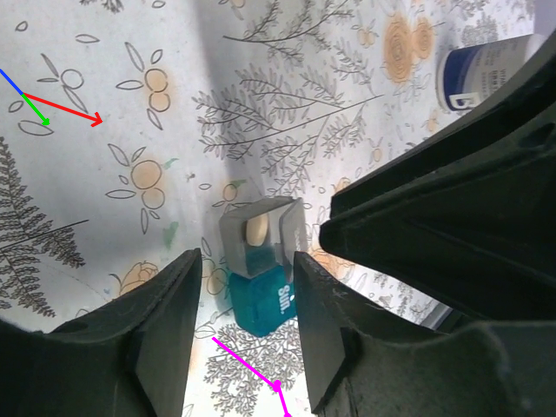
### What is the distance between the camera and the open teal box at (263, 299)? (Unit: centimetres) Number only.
16.2

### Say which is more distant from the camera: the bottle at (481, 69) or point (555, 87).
bottle at (481, 69)

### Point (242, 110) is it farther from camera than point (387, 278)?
Nope

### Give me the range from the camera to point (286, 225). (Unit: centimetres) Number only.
16.3

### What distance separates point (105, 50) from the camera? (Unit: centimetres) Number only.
12.7

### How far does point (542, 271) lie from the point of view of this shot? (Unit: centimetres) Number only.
11.4

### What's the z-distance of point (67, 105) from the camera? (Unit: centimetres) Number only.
12.0

